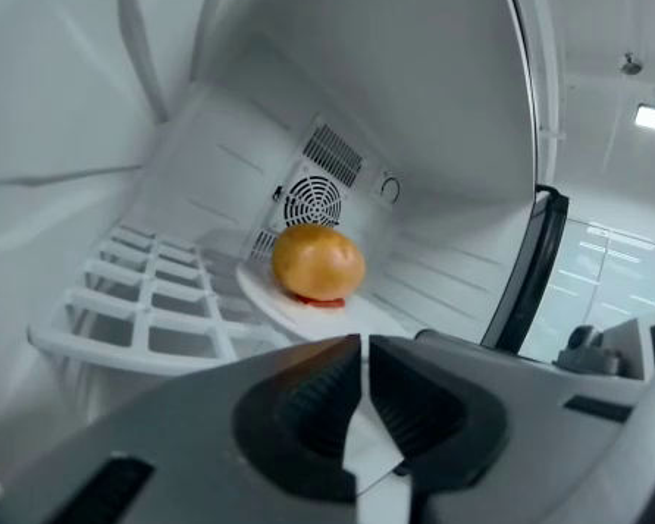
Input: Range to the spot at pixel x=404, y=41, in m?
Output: Approx. 0.112 meters.
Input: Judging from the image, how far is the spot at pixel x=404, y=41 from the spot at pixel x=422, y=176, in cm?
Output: Approx. 22.9 centimeters.
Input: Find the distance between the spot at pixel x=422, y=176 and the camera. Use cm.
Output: Approx. 31.6 centimeters.
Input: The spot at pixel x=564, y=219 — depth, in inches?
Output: Approx. 8.0 inches.
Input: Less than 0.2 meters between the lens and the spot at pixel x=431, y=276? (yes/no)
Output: No.
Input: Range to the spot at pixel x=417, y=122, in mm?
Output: Approx. 202 millimeters.
